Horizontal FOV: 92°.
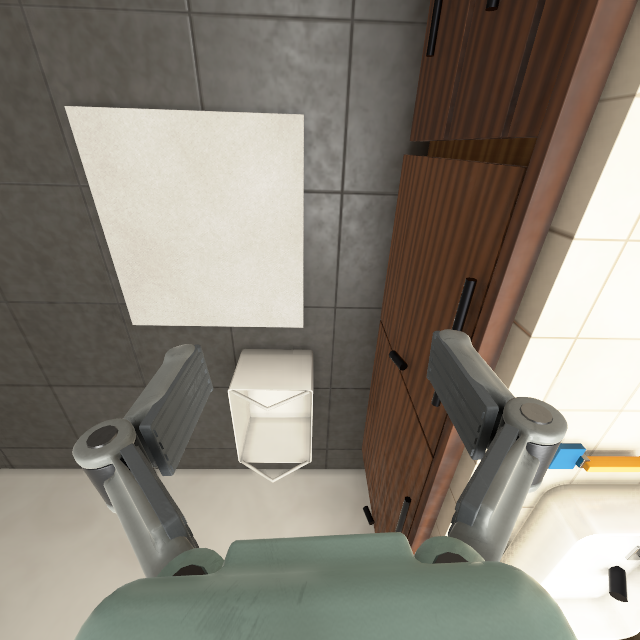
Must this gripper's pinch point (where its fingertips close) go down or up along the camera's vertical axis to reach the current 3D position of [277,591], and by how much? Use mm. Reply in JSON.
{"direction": "down", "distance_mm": 22}

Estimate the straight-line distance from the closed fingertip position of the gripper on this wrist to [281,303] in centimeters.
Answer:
128.8

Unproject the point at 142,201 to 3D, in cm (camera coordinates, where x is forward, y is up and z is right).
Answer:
(118.4, 45.4, -68.0)

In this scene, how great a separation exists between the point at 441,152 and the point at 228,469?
2.080m

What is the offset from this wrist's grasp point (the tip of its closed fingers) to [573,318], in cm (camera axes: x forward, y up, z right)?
(31.9, 1.9, 37.3)

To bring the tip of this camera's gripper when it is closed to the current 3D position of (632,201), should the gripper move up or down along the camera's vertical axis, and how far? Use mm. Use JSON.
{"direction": "up", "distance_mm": 161}

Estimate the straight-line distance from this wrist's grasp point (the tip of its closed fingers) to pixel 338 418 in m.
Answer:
1.770

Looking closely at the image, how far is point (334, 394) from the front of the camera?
1.718 metres

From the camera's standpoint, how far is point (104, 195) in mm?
1171

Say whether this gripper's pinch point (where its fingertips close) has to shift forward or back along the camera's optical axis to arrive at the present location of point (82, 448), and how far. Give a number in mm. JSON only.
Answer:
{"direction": "back", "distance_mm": 51}

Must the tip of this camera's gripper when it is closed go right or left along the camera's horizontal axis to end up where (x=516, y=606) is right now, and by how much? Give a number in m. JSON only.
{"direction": "right", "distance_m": 0.027}

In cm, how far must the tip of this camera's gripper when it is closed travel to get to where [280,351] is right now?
142.6

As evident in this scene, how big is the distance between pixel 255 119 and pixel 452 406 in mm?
1220

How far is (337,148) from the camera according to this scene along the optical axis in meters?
1.129

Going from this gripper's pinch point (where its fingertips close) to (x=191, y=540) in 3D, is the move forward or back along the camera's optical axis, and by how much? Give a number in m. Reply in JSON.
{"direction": "back", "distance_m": 0.061}

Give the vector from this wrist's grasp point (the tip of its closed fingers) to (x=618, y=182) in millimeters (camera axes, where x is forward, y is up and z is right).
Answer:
(228, 179, 351)

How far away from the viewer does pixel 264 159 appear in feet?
3.678

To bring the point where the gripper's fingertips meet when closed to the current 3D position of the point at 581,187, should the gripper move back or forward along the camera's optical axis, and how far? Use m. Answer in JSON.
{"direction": "forward", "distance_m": 0.250}

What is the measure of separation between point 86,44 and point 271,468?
7.094 feet

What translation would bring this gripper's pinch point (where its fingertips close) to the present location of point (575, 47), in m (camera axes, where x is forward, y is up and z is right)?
(0.215, 0.326, 0.290)
